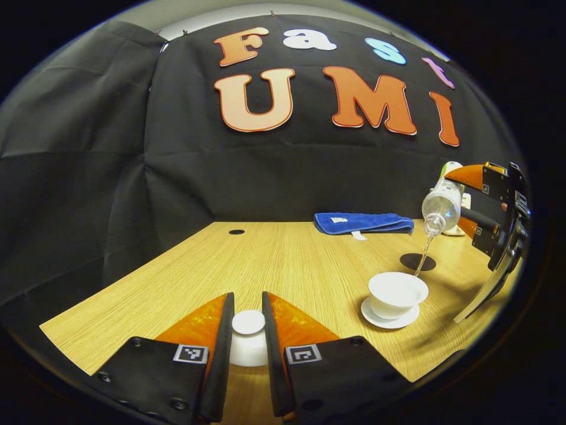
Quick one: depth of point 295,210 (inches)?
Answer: 28.6 inches
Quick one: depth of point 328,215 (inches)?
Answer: 27.8 inches
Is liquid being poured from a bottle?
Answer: Yes, a clear liquid is being poured from a bottle.
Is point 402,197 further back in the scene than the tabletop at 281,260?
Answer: yes
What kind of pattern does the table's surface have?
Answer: Wood grain
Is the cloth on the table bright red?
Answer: No, the cloth is blue.
